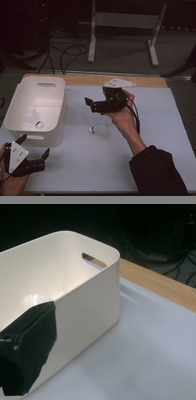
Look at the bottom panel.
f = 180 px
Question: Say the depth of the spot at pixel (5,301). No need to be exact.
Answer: 36cm, roughly.

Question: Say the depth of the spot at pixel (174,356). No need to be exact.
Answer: 29cm, roughly.

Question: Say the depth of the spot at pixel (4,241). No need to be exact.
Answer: 113cm, roughly.

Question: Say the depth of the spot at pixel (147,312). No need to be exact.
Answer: 37cm, roughly.

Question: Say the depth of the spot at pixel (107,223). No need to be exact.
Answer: 148cm, roughly.

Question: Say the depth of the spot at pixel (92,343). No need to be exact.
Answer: 33cm, roughly.

